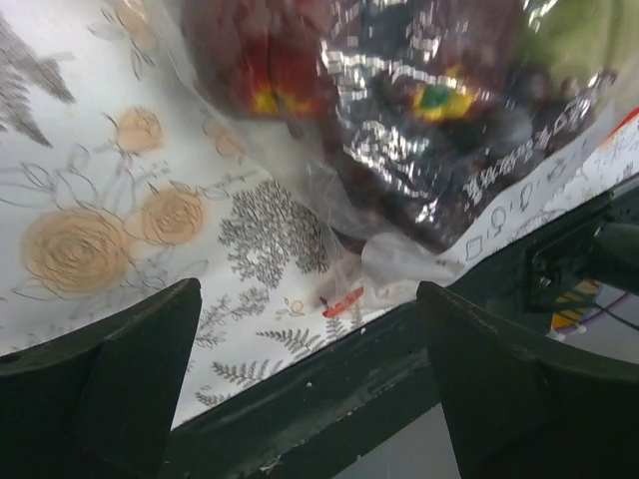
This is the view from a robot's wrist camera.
tool tip to the bag at <424, 124> along axis (centimeters) ... 3.9
lateral correction for the bag at <424, 124> ... right
